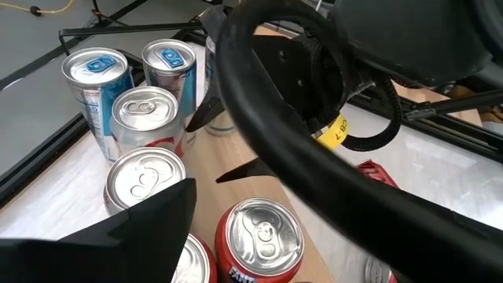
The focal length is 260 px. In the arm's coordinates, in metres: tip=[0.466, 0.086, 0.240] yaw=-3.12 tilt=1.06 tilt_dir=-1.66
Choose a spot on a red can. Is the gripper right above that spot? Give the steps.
Red can: at (196, 268)
Spot straight below the gripper: (247, 245)
Error right in the image ≈ -0.029 m
Error up in the image ≈ -0.015 m
Image right, in the arm's axes = (cos(yaw), sin(yaw)) = (cos(-3.12), sin(-3.12)) = (-1.000, -0.022)
Image up, in the arm's axes = (-sin(yaw), cos(yaw)) = (0.022, -1.000)
Move = error right × image right + error up × image up = -0.029 × (-1.000, -0.022) + (-0.015) × (0.022, -1.000) = (0.029, 0.016) m
Target = tip + move = (0.466, 0.086) + (0.029, 0.016) = (0.495, 0.102) m
Distance to move = √(0.029² + 0.016²) = 0.033 m
Lined up (within 0.02 m)? 0.033 ≥ 0.02, so no
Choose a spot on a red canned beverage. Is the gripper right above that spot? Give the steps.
Red canned beverage: at (259, 238)
Spot straight below the gripper: (247, 245)
Error right in the image ≈ 0.009 m
Error up in the image ≈ 0.005 m
Image right, in the arm's axes = (cos(yaw), sin(yaw)) = (cos(-3.12), sin(-3.12)) = (-1.000, -0.022)
Image up, in the arm's axes = (-sin(yaw), cos(yaw)) = (0.022, -1.000)
Move = error right × image right + error up × image up = 0.009 × (-1.000, -0.022) + 0.005 × (0.022, -1.000) = (-0.009, -0.005) m
Target = tip + move = (0.466, 0.086) + (-0.009, -0.005) = (0.457, 0.081) m
Distance to move = √((-0.009)² + (-0.005)²) = 0.010 m
Lined up (within 0.02 m)? 0.010 < 0.02, so yes
